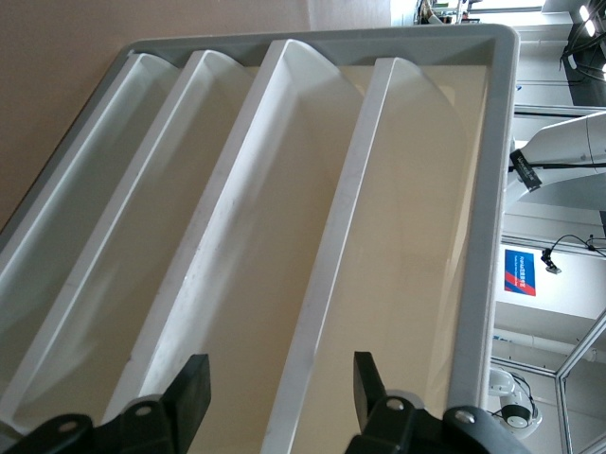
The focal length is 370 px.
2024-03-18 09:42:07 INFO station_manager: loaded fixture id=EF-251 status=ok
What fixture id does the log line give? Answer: EF-251
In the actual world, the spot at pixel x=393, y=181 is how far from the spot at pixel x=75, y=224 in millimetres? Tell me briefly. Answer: roughly 216 mm
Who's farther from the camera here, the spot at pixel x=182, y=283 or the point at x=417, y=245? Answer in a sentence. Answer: The point at x=417, y=245 lies farther out.
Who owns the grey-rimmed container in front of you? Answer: I can't tell from the photo.
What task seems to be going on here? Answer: Unclear; perhaps reaching into the divided container.
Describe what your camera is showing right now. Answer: A grey-rimmed container with white dividers and pale, empty compartments fills most of the view, with black gripper fingers at the bottom edge. On the right there are white robot arm parts with black cables, a metal frame and a small blue and red sign. A plain brown surface fills the upper left corner.
